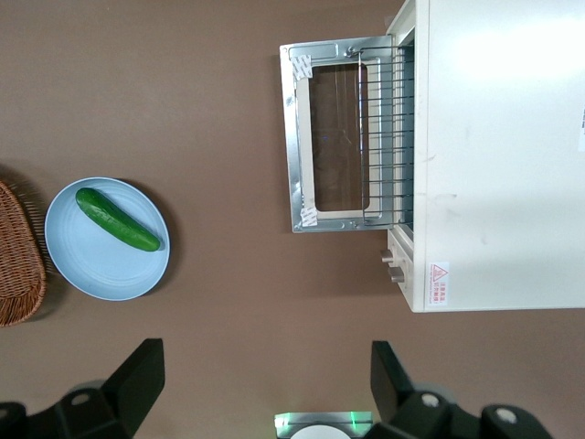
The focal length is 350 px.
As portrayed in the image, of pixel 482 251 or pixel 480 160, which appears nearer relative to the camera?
pixel 480 160

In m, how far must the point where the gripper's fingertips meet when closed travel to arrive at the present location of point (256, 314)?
0.526

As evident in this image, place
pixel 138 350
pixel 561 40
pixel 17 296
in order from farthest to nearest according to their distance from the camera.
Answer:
1. pixel 17 296
2. pixel 561 40
3. pixel 138 350

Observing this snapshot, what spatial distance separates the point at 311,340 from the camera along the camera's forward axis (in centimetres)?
67.0

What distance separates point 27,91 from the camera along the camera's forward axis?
1.918ft

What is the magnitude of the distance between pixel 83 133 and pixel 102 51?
139 millimetres

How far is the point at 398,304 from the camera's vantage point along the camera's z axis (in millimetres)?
644

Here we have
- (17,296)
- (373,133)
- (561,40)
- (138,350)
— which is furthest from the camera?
(17,296)

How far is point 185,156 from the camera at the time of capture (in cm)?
59.9

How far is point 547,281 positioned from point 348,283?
31.0 centimetres

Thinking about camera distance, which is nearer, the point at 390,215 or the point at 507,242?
the point at 507,242

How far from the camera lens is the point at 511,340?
647mm

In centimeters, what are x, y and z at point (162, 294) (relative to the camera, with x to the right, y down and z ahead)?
(-25.3, 14.1, 66.2)

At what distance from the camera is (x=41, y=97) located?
58.6 cm

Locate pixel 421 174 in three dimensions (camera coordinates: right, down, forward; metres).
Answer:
(0.136, -0.050, 0.383)

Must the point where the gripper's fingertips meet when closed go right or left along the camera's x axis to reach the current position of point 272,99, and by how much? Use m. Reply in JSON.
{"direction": "left", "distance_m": 0.029}

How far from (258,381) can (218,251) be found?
28.0 cm

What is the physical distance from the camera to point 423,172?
38.3 centimetres

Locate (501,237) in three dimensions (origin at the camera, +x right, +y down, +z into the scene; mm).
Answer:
(230, 20, 394)

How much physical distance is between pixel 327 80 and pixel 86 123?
41.2 cm

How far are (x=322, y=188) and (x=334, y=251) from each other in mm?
115

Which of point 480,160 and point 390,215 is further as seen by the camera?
point 390,215

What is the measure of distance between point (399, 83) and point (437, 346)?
18.66 inches

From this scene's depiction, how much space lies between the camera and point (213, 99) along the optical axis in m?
0.575

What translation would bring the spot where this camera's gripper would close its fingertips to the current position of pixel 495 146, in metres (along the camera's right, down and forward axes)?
(0.221, -0.131, 0.215)

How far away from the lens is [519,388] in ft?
2.195

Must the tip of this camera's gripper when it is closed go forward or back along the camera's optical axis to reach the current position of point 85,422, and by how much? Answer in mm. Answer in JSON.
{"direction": "back", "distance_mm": 72}
